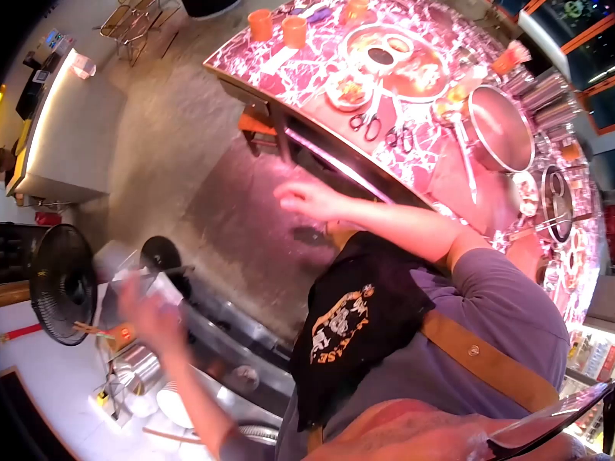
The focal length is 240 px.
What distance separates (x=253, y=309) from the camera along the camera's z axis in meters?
1.426

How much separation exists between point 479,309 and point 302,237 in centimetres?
128.7

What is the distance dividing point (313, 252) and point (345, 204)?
1032 mm

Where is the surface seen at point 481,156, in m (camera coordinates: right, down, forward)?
(0.586, -0.261, 0.615)

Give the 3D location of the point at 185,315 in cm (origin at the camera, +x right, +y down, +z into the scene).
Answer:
(-60.4, 40.7, 98.9)

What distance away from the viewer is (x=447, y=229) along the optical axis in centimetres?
36.5

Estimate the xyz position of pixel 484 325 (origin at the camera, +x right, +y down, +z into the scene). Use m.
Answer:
(0.158, 0.087, 0.156)

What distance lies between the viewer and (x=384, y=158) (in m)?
0.660

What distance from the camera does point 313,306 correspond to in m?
0.515

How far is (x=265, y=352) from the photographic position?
1.307 meters

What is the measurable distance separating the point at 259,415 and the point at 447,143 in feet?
3.899

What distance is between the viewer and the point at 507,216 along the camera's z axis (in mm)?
649

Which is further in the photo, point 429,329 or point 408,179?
point 408,179

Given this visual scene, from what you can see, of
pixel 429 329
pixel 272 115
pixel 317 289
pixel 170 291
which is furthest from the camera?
pixel 170 291

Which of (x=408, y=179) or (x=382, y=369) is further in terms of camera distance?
(x=408, y=179)

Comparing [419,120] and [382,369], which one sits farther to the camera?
[419,120]

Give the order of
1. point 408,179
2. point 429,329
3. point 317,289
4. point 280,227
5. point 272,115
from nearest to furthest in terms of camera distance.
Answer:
1. point 429,329
2. point 317,289
3. point 408,179
4. point 272,115
5. point 280,227

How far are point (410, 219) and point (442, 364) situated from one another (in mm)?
279

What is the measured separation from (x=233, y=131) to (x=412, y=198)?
123.2 centimetres

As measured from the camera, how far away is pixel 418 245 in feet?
1.273

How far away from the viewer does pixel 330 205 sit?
0.427 metres

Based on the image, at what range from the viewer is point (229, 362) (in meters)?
0.952

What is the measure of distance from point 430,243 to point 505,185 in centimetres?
63.2
